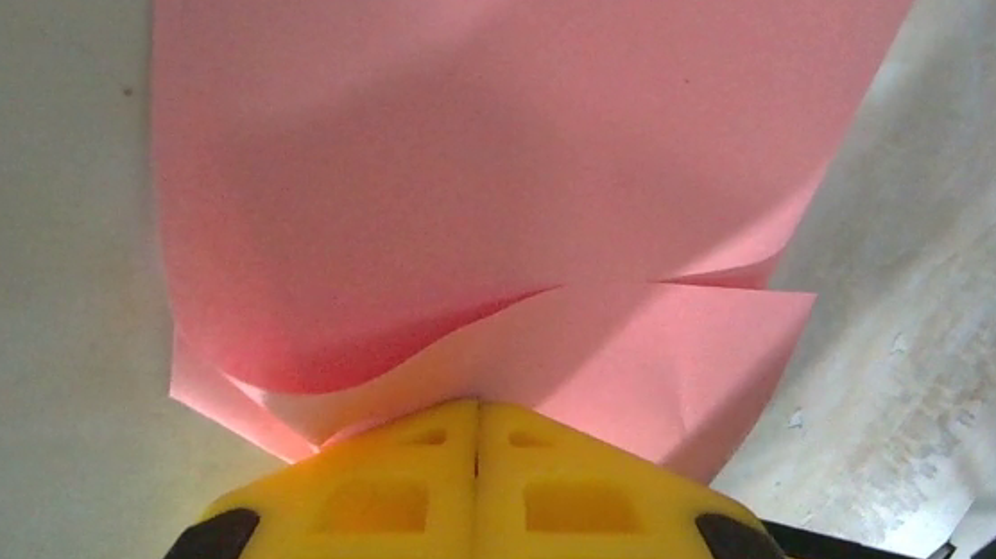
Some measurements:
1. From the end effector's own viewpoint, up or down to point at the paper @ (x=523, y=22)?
up
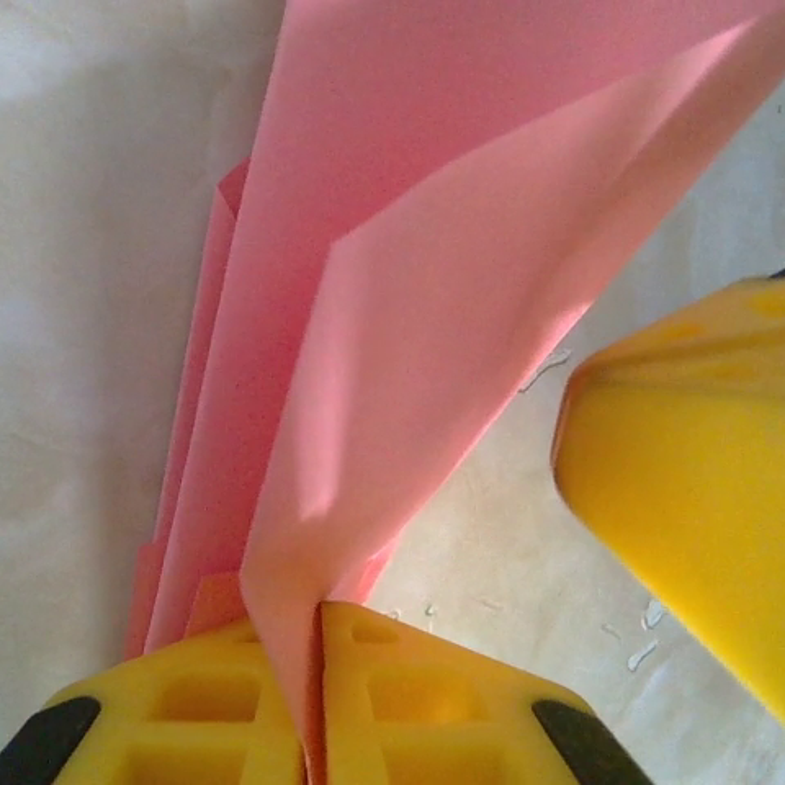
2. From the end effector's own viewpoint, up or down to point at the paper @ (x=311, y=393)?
up
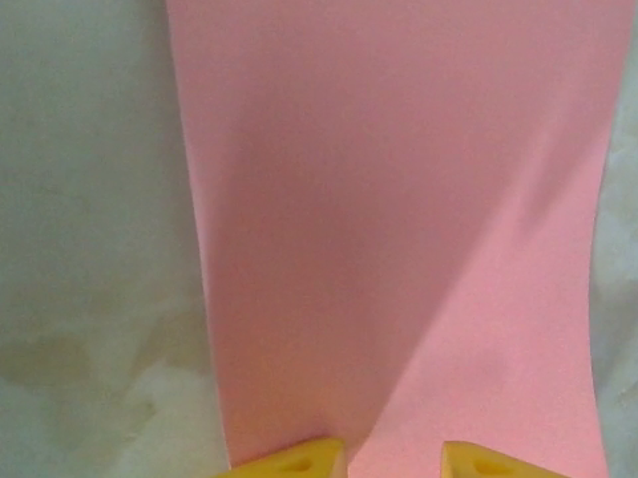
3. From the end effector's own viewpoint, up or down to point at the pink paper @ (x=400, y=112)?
up
